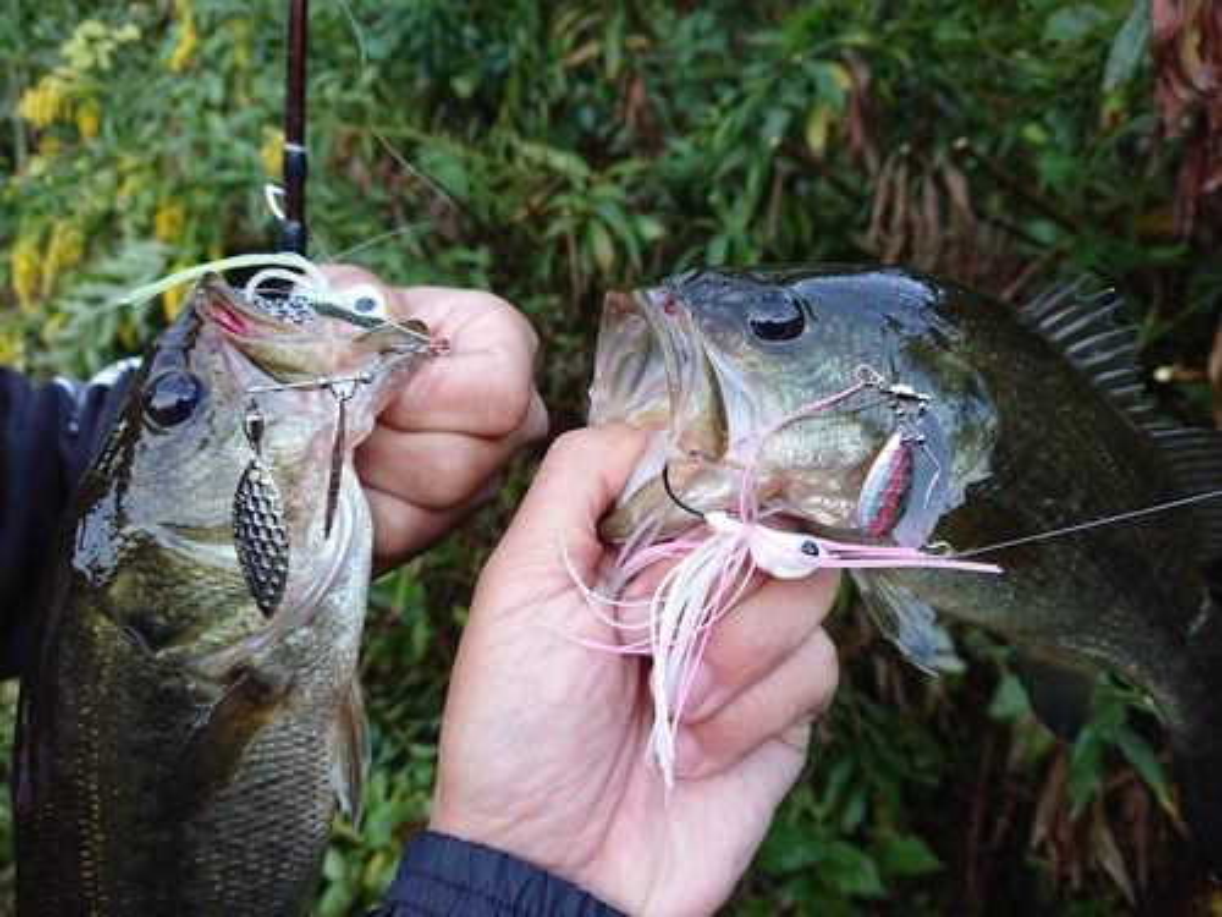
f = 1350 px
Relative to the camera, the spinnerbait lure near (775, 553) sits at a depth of 0.33 metres.
